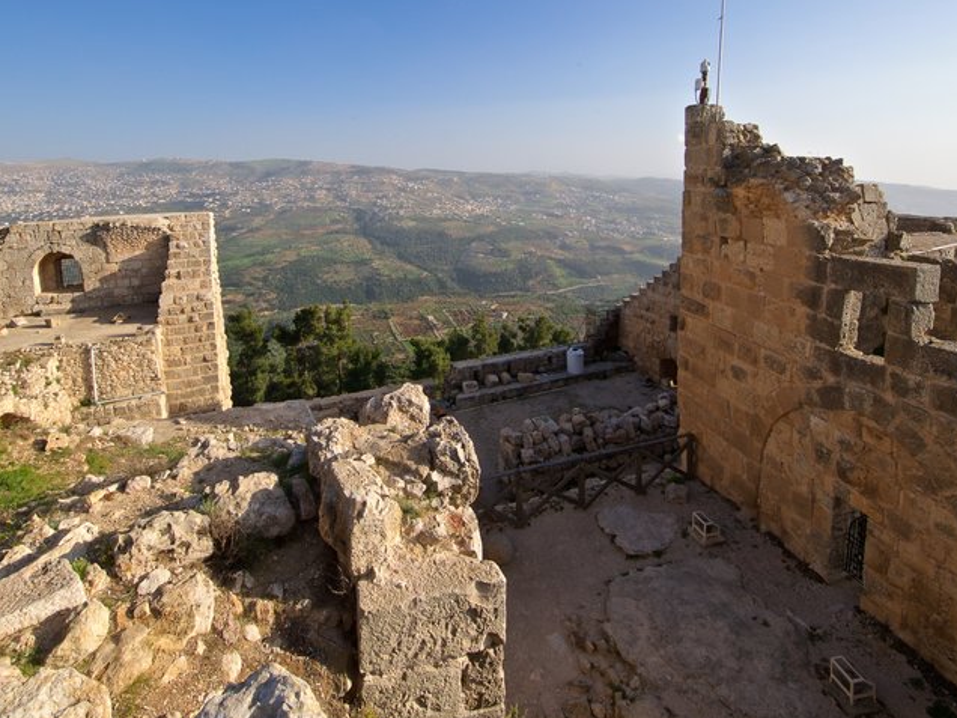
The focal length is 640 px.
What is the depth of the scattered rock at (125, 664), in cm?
304.1
